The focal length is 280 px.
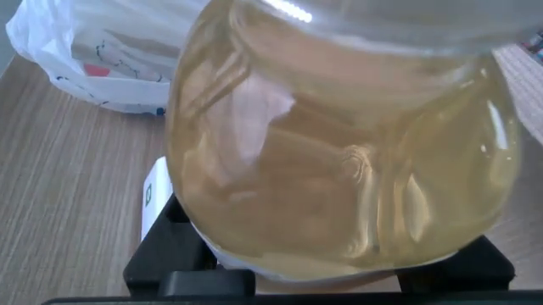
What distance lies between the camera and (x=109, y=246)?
0.706 ft

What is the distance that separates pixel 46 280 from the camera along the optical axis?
0.185 m

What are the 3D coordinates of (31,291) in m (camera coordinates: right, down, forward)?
(-0.155, 0.091, 0.179)

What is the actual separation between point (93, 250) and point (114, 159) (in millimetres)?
85

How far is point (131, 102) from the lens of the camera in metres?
0.286

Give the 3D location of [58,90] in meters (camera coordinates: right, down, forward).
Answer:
(-0.209, -0.059, 0.271)

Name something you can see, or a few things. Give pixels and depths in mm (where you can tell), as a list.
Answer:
- bottle (340, 145)
- scanner (157, 194): 212 mm

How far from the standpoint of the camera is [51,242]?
0.649 ft

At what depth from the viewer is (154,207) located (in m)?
0.207

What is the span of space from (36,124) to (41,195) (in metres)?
0.070

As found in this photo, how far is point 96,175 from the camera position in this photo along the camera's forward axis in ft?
0.793

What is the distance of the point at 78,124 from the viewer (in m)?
0.261

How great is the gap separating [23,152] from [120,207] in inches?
3.40

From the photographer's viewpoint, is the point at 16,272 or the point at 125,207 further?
the point at 125,207

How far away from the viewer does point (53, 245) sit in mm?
198

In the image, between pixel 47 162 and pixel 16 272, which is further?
pixel 47 162

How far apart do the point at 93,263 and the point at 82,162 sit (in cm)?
9.0
